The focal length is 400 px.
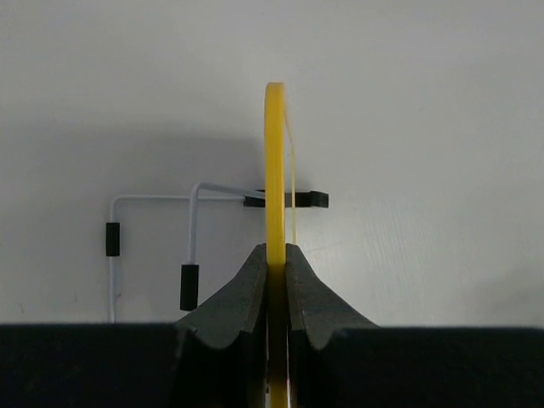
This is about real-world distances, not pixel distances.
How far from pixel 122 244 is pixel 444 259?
0.32 metres

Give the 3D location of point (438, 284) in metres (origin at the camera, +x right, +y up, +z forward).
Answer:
(0.174, -0.084, 0.410)

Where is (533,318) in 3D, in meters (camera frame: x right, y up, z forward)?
(0.301, -0.132, 0.447)

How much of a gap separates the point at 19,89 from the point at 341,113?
0.27 metres

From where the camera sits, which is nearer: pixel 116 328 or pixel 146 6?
pixel 116 328

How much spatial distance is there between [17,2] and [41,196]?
0.493ft

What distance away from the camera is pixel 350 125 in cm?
38.9

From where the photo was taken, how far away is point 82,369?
32mm

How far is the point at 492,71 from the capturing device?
45.2 centimetres

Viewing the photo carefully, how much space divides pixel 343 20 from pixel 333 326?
384mm

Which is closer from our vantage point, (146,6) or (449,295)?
(146,6)

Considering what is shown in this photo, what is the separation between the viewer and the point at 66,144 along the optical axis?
31.1cm

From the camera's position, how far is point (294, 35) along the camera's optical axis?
37.7cm

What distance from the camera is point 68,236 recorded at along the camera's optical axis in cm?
30.8

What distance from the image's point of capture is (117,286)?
1.037 ft

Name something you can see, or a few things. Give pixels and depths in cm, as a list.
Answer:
- whiteboard (412,128): 41.1 cm

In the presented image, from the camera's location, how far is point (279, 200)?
4.73 inches

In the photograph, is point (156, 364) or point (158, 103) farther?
point (158, 103)
